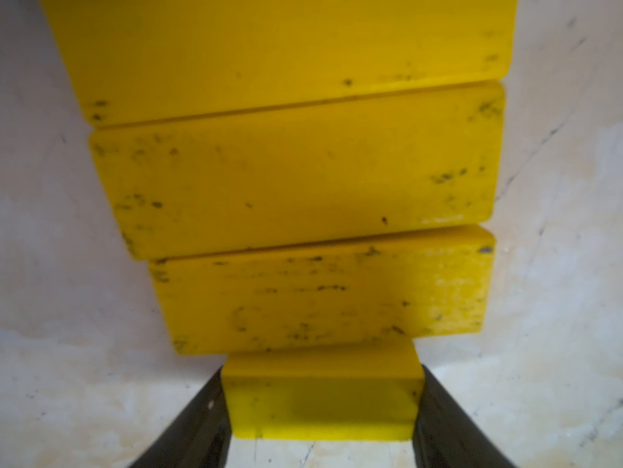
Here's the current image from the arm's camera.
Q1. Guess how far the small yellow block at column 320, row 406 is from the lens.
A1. The small yellow block at column 320, row 406 sits about 8.2 centimetres away.

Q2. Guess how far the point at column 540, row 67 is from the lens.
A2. The point at column 540, row 67 sits about 6.5 centimetres away.

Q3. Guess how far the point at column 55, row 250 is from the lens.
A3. The point at column 55, row 250 sits about 8.3 centimetres away.

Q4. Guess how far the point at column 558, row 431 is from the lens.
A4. The point at column 558, row 431 sits about 11.2 centimetres away.

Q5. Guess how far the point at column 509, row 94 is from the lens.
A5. The point at column 509, row 94 sits about 6.7 centimetres away.

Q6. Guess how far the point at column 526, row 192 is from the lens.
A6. The point at column 526, row 192 sits about 7.6 centimetres away.

